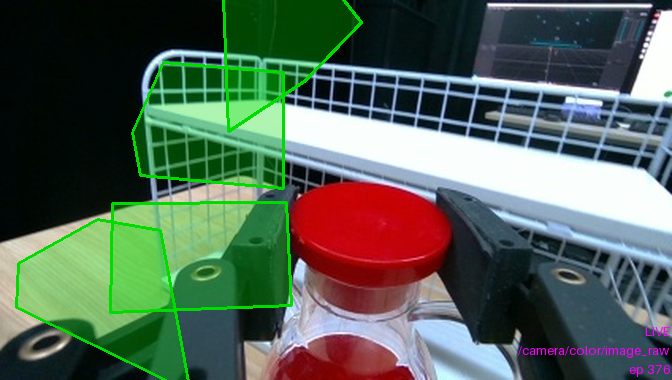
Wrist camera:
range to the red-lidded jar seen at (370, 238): 0.080 m
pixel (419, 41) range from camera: 1.777 m
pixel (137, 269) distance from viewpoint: 0.416 m
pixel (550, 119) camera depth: 1.335 m
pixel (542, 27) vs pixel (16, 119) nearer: pixel (16, 119)
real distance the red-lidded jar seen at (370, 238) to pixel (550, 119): 1.533 m
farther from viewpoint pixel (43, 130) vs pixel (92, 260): pixel (43, 130)
